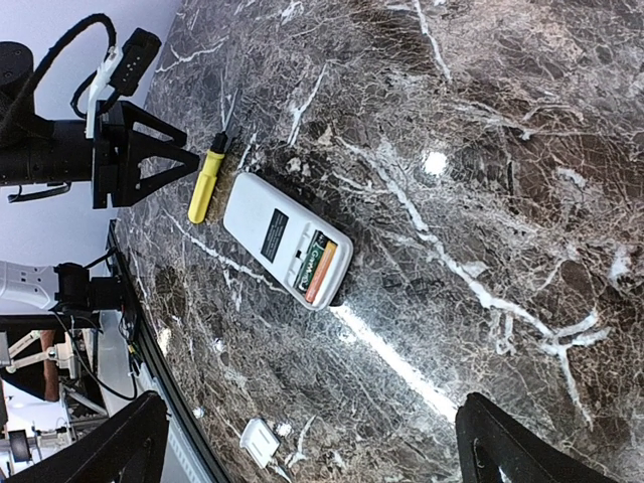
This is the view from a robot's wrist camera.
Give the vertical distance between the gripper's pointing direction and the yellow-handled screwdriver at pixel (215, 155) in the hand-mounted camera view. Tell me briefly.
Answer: Approximately 24 mm up.
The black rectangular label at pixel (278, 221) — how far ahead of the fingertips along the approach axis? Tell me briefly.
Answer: 165 mm forward.
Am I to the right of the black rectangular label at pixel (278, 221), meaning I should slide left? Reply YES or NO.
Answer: YES
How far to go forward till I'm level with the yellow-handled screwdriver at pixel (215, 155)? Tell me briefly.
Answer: About 269 mm.
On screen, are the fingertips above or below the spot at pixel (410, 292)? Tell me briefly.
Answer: The fingertips appear below the spot at pixel (410, 292) in the photo.
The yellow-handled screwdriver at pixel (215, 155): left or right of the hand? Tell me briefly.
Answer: Left!
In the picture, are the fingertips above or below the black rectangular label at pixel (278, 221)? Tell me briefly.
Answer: The fingertips appear below the black rectangular label at pixel (278, 221) in the picture.
